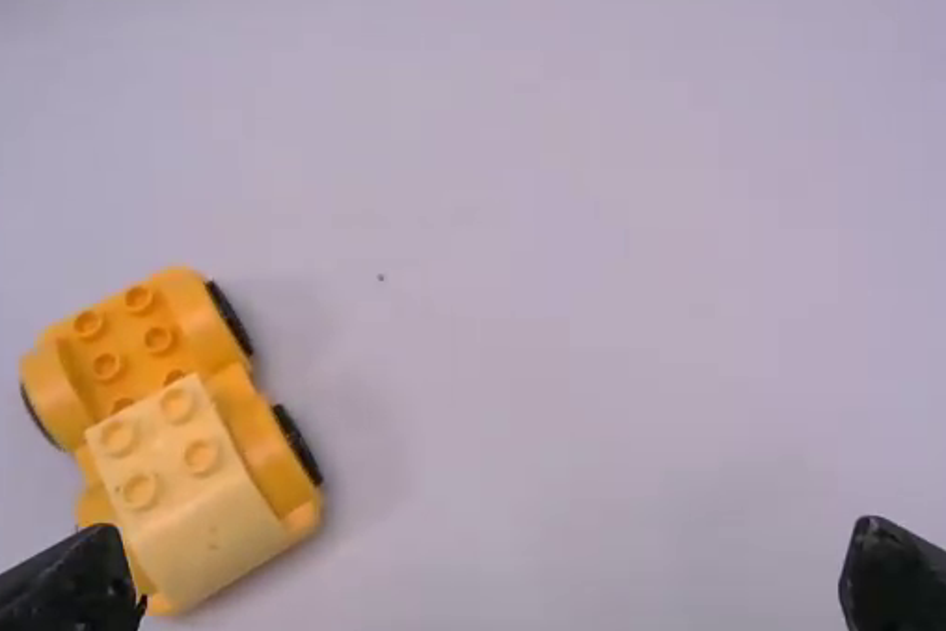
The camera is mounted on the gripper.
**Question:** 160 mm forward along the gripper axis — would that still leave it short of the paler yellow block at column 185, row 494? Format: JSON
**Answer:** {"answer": false}

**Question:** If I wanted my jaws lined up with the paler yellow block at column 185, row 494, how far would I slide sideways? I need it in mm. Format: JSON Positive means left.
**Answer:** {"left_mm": 75}

